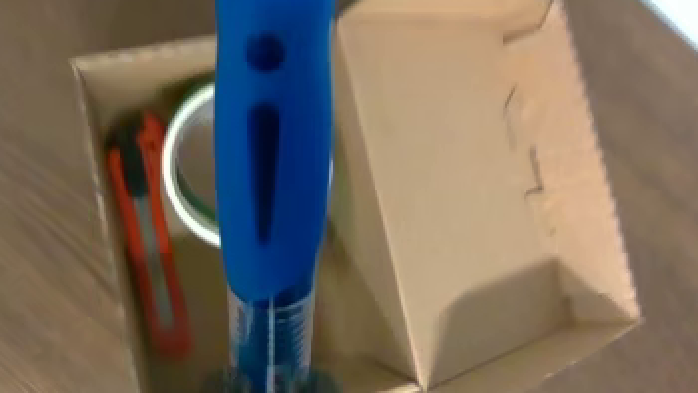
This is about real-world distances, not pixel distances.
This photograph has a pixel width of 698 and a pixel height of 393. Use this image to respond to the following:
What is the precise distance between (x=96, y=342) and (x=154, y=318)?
0.04 metres

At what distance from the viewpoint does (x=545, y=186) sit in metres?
0.41

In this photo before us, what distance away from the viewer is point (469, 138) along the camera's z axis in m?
0.38

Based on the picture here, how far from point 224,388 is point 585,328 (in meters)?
0.36

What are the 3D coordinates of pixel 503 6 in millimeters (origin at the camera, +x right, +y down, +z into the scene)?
(92, -114, 396)

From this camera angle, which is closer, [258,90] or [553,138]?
[258,90]

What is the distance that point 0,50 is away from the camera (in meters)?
0.38

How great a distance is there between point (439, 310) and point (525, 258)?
76mm

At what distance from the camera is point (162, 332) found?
0.39 metres

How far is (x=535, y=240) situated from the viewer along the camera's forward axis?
0.40 metres

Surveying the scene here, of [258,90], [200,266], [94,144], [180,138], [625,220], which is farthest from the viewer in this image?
[625,220]

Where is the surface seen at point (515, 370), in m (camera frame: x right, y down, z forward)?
(0.086, 0.090, 0.355)

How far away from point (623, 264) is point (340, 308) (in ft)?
0.55

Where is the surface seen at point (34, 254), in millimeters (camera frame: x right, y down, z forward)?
(-190, 35, 375)

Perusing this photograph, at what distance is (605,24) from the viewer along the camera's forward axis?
0.50 m

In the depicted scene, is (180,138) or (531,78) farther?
(531,78)

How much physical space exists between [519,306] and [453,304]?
53 millimetres

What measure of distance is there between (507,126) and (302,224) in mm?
348

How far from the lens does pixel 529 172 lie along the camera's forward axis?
16.07 inches

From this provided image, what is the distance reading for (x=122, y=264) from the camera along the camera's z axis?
377mm

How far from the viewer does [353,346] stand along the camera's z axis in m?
0.42

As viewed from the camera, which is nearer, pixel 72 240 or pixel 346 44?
pixel 346 44

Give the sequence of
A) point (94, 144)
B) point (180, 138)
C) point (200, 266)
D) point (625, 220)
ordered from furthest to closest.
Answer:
point (625, 220) > point (200, 266) > point (94, 144) > point (180, 138)
